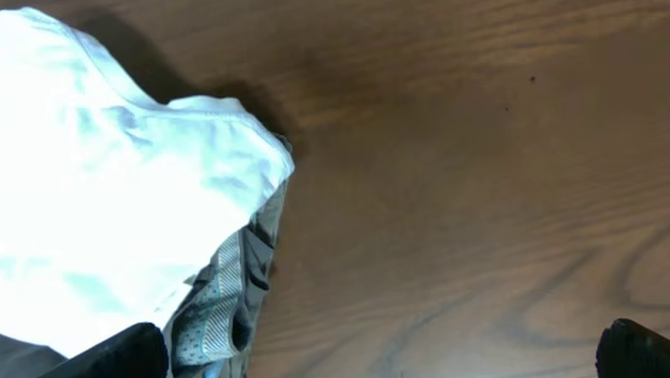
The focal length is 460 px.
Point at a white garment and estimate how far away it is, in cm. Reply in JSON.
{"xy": [94, 184], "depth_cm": 31.2}
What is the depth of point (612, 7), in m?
0.439
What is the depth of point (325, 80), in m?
0.440
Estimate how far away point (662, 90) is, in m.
0.420
